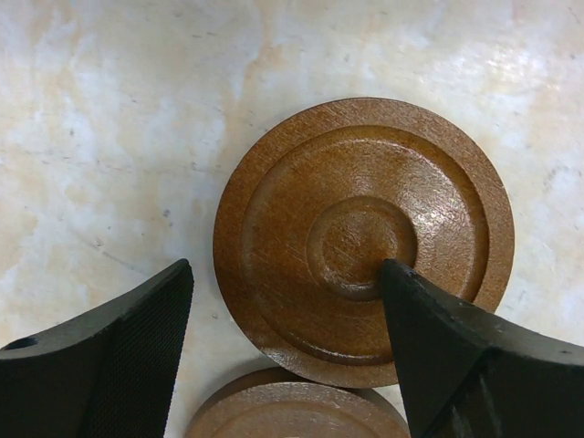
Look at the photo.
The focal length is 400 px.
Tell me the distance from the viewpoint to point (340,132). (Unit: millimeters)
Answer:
143
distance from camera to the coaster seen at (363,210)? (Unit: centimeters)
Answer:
14.8
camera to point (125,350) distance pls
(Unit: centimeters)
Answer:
8.6
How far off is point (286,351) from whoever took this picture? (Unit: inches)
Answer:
6.1
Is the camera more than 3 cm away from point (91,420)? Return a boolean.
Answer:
true
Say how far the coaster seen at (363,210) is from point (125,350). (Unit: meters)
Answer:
0.094
